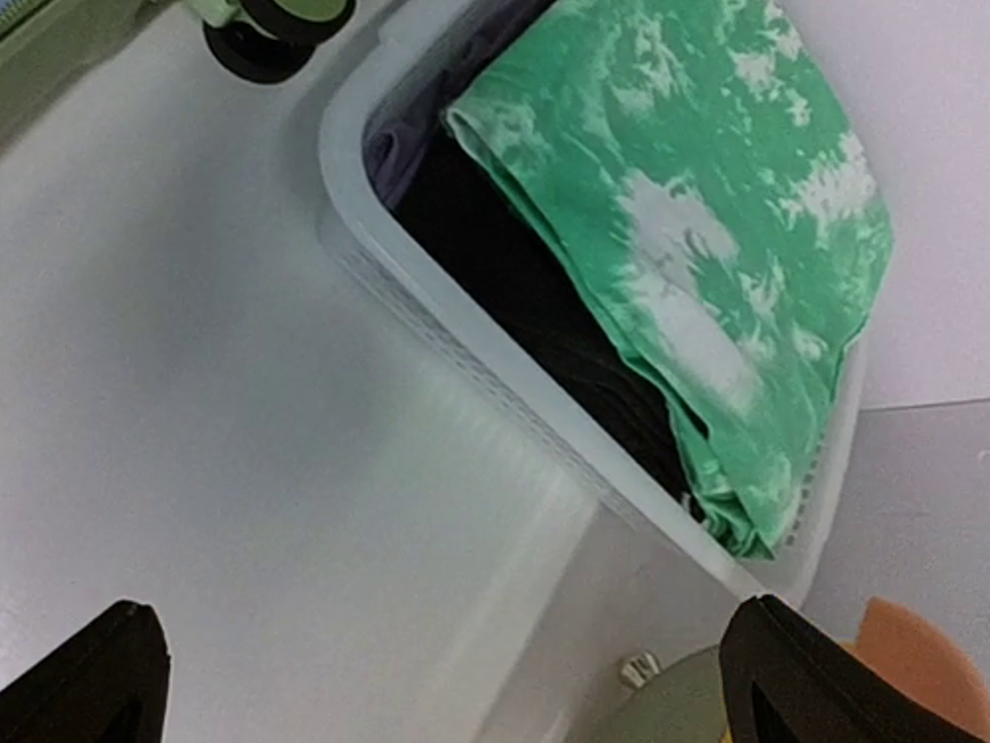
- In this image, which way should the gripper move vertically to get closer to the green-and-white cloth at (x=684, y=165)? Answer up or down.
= up
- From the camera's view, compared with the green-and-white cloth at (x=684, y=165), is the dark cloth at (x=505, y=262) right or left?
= left
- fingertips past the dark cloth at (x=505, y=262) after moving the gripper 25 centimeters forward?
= yes
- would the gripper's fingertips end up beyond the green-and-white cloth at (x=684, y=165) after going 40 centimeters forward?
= yes
